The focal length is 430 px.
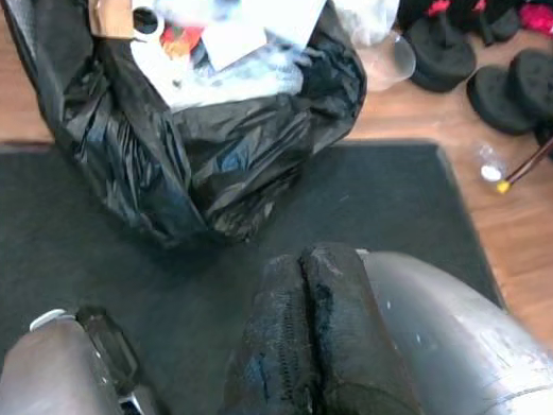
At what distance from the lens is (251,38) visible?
0.697m

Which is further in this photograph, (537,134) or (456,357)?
(537,134)

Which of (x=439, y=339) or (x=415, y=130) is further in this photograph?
(x=415, y=130)

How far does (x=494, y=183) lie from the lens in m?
1.020

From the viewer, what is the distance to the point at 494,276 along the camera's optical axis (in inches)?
35.90

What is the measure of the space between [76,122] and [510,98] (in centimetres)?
106.1

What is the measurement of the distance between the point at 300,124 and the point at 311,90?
3.69 inches

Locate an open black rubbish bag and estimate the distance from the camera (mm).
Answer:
(201, 153), 632 mm

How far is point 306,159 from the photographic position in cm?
69.7

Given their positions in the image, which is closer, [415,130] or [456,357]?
[456,357]

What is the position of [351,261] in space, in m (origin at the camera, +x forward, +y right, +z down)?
(0.081, 0.014, 0.010)

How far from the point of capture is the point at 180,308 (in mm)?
683

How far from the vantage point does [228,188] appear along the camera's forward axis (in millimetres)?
627

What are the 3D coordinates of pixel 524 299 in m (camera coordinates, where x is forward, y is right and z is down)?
(0.924, 0.538, 0.200)

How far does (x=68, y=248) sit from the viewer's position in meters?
0.665

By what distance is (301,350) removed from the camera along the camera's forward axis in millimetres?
66

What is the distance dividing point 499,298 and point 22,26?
957 millimetres

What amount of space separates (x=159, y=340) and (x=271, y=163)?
1.033ft
